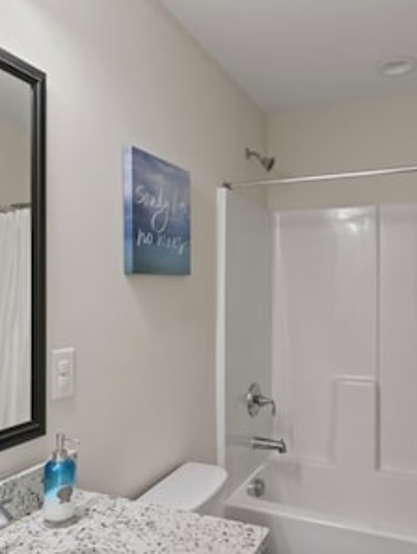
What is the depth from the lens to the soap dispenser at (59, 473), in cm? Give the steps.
Opposite edges: (60, 433), (59, 525)
True span parallel to the image plane ≈ 21.5 cm
Span in the image = √((60 − 59)² + (525 − 433)²) = 92 px
Focal length ≈ 470 px
Depth = focal length × true span / span in the image = 470 × 21.5 / 92 = 109.8 cm
